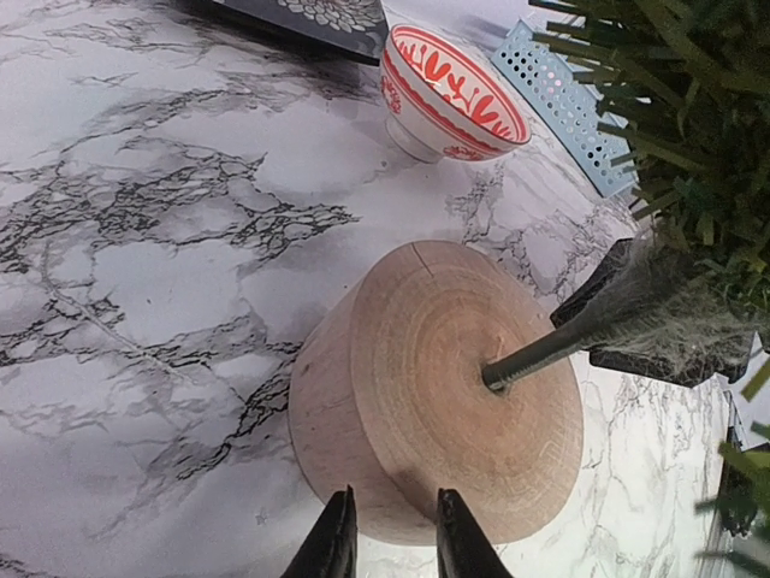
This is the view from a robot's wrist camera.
> From the wrist camera view, is the red patterned bowl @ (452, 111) on the gripper's left side?
A) No
B) Yes
A)
> If the end effector travels 87 mm straight along where it's pointed, does it stop short of the red patterned bowl?
A) No
B) Yes
B)
